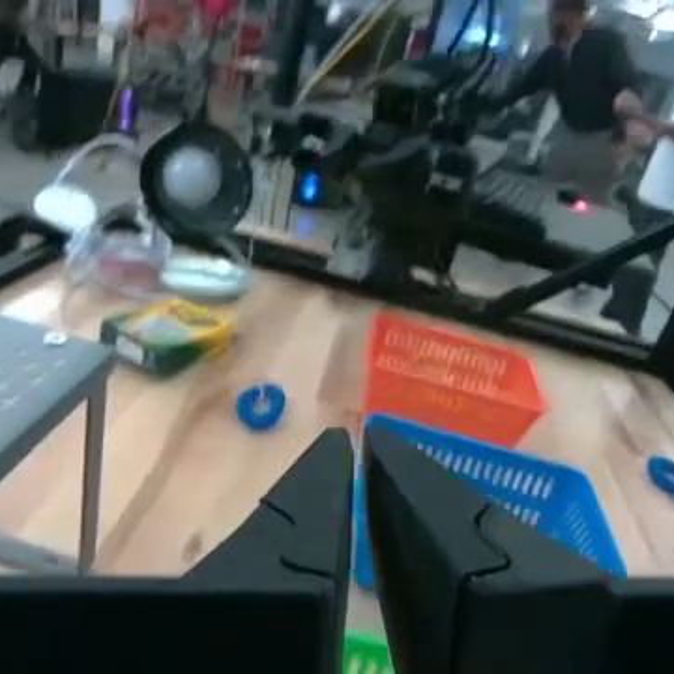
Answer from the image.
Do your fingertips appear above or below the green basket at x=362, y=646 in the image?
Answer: In the image, the fingertips are above the green basket at x=362, y=646.
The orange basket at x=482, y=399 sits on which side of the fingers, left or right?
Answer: Should be right.
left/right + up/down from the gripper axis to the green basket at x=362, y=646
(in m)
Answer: To center the green basket at x=362, y=646 on the tool axis, the gripper moves 0.015 m right and 0.153 m down.
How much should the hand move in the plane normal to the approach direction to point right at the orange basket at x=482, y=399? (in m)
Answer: To center the orange basket at x=482, y=399 on the tool axis, the gripper moves 0.128 m right and 0.147 m down.
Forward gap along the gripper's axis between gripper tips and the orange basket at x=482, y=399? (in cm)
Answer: Around 33.3 cm forward.
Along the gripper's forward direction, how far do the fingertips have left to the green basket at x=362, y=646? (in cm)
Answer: I'd say 10.0 cm.
